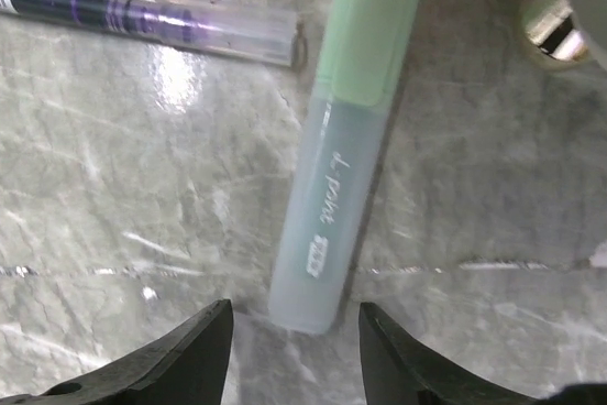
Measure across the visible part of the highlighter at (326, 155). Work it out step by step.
True size ≈ 2.5 cm
Edges: (300, 149), (375, 167)
Apparent size = sqrt((375 - 300)^2 + (167 - 149)^2) = 77 px
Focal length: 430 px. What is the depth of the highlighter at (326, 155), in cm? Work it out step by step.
Depth = focal length * true size / apparent size = 430 * 2.5 / 77 = 14.0 cm
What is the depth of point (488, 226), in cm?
14.4
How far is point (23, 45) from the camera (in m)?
0.14
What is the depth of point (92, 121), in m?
0.14
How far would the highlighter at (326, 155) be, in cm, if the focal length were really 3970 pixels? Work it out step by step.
Depth = focal length * true size / apparent size = 3970 * 2.5 / 77 = 128.9 cm
